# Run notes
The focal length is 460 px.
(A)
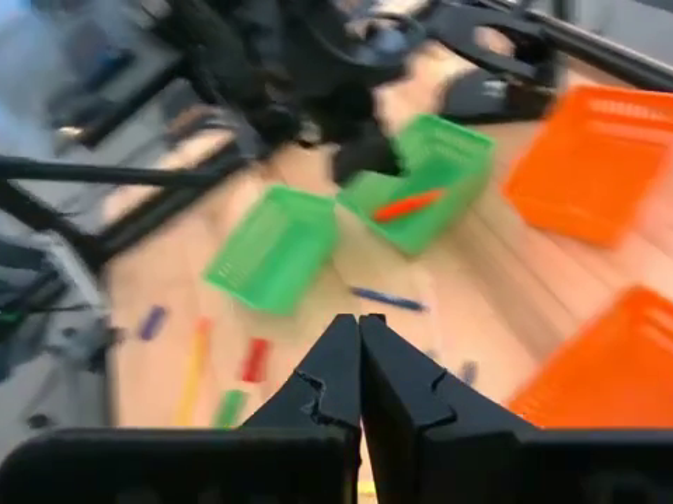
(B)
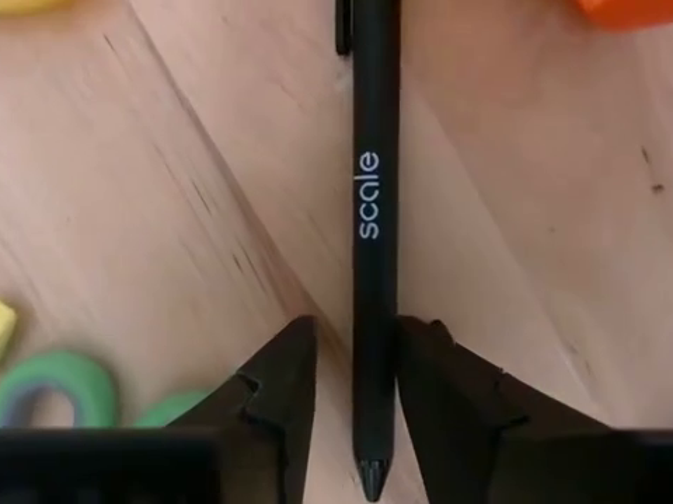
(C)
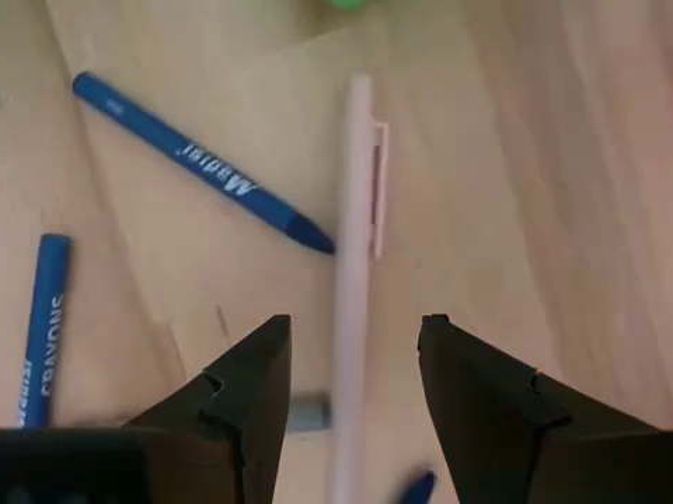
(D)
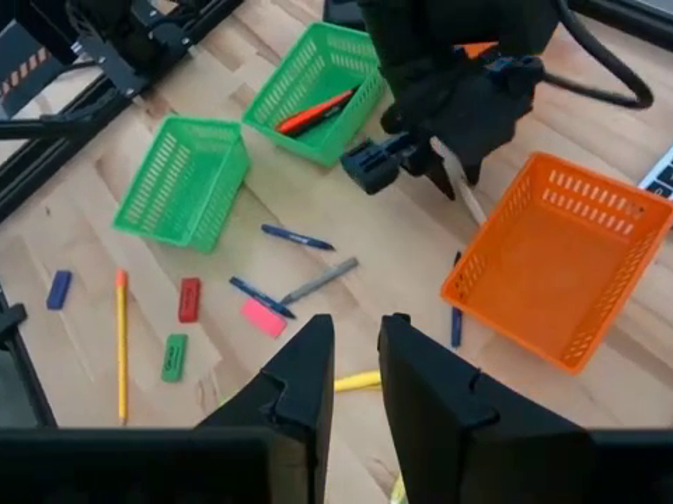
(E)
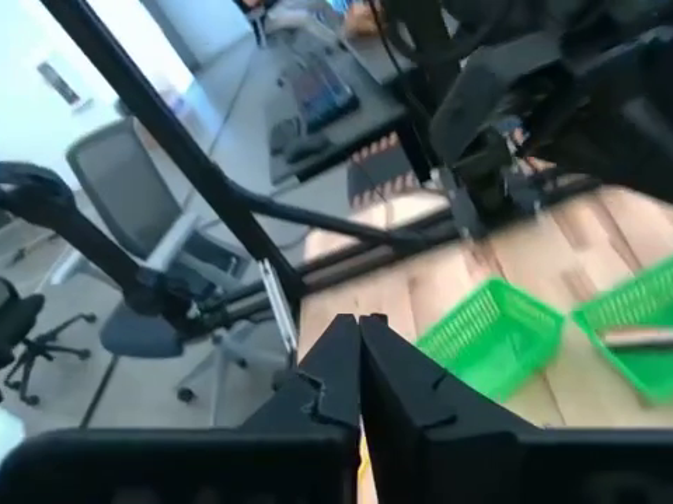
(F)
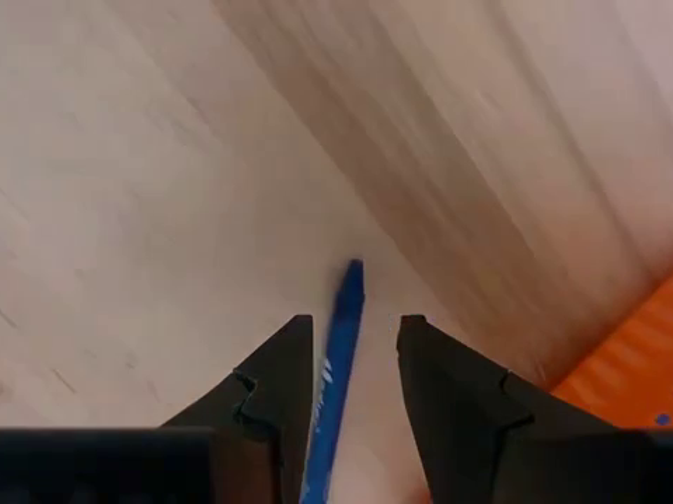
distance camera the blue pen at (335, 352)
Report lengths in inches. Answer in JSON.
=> {"value_in": 4.9}
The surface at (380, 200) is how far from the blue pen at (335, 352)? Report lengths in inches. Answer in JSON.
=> {"value_in": 1.7}
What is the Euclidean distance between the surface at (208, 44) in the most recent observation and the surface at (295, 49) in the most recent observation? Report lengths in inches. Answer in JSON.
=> {"value_in": 0.8}
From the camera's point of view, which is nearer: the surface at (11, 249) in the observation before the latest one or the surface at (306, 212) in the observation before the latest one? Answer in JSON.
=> {"value": "surface at (306, 212) in the observation before the latest one"}
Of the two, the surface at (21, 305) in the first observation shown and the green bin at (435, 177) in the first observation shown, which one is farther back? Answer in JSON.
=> {"value": "surface at (21, 305) in the first observation shown"}
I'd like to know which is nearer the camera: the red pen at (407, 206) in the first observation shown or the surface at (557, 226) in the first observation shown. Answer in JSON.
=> {"value": "surface at (557, 226) in the first observation shown"}
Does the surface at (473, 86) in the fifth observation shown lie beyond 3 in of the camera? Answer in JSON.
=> {"value": true}
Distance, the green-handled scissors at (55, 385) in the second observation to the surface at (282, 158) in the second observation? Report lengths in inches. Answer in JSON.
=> {"value_in": 3.0}
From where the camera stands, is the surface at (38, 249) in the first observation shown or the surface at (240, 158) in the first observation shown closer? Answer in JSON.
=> {"value": "surface at (240, 158) in the first observation shown"}
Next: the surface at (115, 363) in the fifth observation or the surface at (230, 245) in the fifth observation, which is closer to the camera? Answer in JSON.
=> {"value": "surface at (230, 245) in the fifth observation"}
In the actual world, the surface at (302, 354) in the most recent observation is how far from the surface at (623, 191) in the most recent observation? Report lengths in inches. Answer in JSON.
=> {"value_in": 3.9}
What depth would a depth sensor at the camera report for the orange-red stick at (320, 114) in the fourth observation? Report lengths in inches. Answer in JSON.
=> {"value_in": 20.8}
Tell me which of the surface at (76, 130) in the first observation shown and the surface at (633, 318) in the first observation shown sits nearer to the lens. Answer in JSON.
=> {"value": "surface at (633, 318) in the first observation shown"}
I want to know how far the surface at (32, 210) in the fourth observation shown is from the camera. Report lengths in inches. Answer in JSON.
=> {"value_in": 25.0}
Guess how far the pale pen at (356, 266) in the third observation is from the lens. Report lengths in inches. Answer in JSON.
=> {"value_in": 5.3}
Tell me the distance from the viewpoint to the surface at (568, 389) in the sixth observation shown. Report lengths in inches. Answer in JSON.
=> {"value_in": 5.0}
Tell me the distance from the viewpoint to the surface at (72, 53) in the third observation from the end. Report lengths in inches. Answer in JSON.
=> {"value_in": 29.1}
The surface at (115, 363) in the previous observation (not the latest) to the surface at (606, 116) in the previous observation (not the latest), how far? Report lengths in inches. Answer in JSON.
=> {"value_in": 114.3}
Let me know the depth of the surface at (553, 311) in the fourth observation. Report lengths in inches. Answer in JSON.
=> {"value_in": 15.3}
